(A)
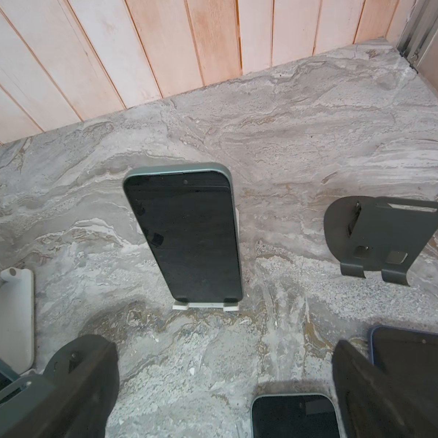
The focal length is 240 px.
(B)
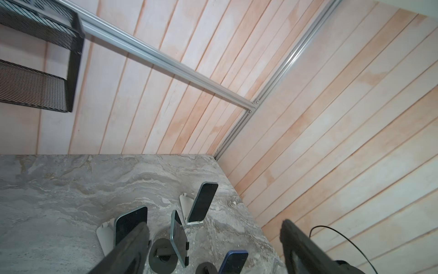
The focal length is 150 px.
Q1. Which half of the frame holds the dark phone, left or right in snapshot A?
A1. Right

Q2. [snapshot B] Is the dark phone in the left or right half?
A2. Left

